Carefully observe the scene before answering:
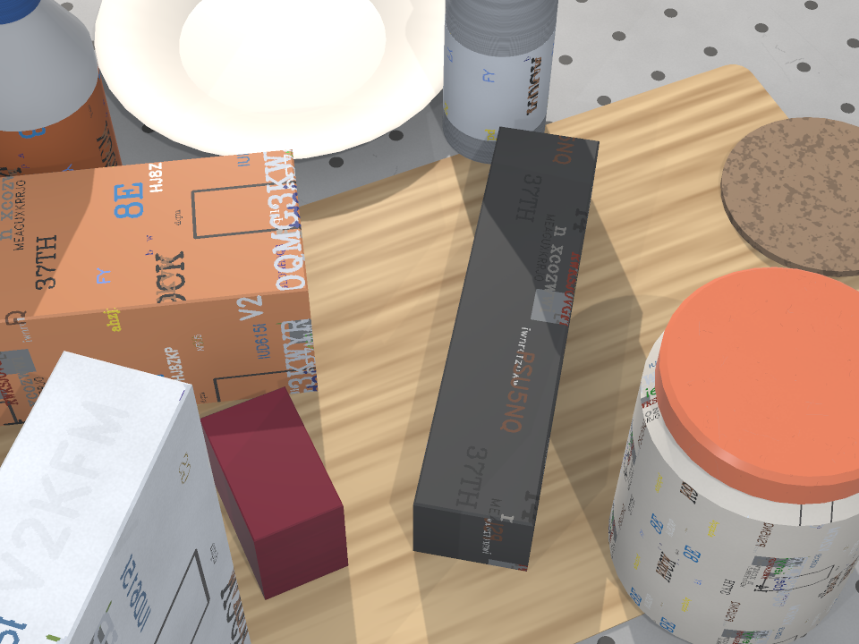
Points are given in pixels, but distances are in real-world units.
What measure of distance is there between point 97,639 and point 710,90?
1.419ft

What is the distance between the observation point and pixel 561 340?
54.9 centimetres

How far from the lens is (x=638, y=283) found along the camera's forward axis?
61.1cm

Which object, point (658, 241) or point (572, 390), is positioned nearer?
point (572, 390)

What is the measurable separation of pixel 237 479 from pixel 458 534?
8.1 cm

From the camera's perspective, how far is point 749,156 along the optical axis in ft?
2.13

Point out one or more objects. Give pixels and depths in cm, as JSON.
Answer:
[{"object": "block", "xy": [276, 492], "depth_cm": 49.9}]

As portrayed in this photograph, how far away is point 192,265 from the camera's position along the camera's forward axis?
52.9cm

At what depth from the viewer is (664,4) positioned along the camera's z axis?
2.337 ft

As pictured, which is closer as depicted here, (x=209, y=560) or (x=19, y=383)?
(x=209, y=560)

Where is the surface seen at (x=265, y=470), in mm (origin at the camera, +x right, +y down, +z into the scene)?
(-57, 52, 504)

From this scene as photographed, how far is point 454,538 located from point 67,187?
197 millimetres

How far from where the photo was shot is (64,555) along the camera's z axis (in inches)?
13.42

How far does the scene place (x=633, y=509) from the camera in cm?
48.6

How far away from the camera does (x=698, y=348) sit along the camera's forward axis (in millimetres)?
445

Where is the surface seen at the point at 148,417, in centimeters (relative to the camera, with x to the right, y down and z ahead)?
(-7.0, 2.4, 36.3)

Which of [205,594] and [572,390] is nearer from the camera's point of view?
[205,594]

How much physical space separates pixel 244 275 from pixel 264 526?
0.307 ft
